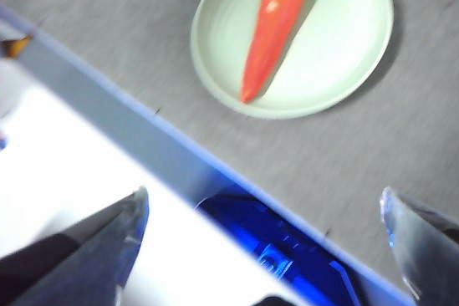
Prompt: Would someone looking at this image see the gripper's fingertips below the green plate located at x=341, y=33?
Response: yes

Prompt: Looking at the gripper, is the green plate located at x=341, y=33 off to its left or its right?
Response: right

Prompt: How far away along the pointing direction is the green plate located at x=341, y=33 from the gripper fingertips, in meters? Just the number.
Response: 0.271

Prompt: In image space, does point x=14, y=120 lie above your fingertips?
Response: yes

